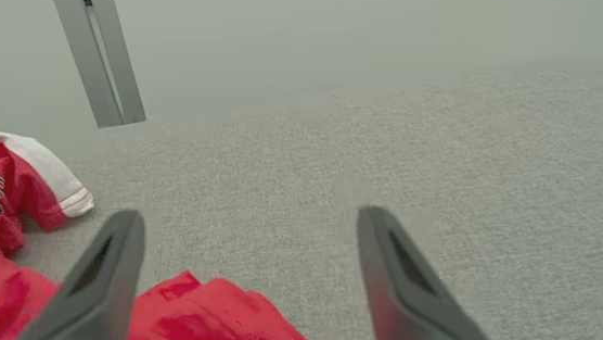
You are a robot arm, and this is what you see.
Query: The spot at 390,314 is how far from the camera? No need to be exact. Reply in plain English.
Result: The depth is 9 centimeters.
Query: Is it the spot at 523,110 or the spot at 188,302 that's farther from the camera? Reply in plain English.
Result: The spot at 523,110 lies farther out.
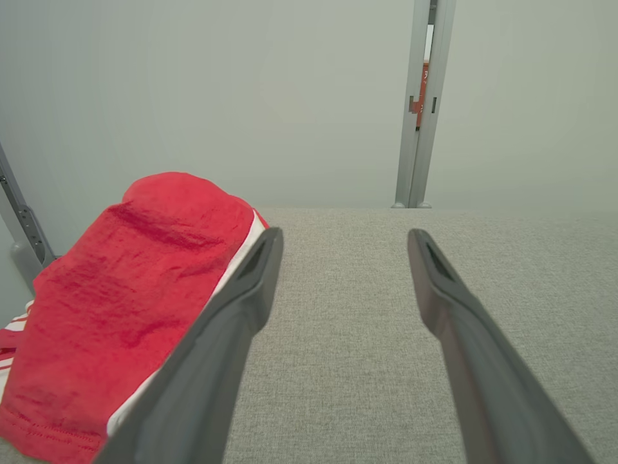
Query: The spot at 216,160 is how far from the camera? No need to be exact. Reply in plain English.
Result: The depth is 76 centimeters.
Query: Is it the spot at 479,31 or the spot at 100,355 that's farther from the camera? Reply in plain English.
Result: The spot at 479,31 lies farther out.
